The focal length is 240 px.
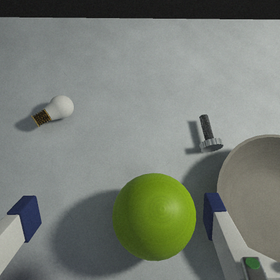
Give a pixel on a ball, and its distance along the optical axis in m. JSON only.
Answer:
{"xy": [154, 217], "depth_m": 0.159}

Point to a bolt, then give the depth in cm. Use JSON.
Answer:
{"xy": [209, 141], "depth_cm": 23.6}

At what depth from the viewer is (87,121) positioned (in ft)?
0.836

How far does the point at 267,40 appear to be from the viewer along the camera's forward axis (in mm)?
340

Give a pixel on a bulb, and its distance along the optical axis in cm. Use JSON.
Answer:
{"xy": [54, 110], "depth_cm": 23.4}

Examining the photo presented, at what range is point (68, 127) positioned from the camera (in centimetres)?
25.0

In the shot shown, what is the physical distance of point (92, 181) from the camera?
230mm

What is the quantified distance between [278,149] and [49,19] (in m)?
0.313

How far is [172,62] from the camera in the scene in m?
0.302

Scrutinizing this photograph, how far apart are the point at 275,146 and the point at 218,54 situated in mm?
149

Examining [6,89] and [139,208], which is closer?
[139,208]

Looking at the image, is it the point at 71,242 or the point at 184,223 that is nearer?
the point at 184,223

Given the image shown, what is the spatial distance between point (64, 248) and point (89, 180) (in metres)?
0.061

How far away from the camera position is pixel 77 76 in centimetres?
27.6

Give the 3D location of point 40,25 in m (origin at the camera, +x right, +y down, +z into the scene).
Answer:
(-0.124, -0.142, 0.301)

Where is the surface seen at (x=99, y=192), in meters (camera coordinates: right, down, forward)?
(-0.038, 0.050, 0.227)

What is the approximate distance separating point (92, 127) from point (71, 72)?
7.5cm

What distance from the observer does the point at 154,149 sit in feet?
0.821

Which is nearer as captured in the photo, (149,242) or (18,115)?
(149,242)

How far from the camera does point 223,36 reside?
0.332 m
